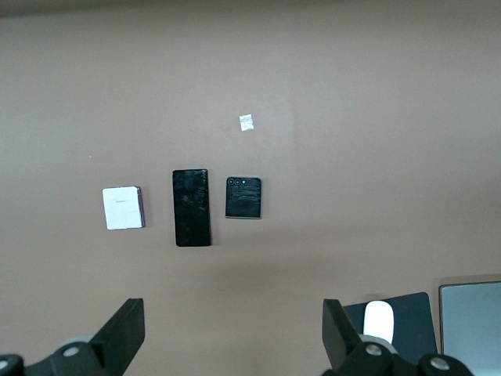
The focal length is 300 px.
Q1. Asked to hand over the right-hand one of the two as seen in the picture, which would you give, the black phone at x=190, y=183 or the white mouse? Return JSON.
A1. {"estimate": "the white mouse"}

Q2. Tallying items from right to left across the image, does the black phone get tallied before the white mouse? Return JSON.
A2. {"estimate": "no"}

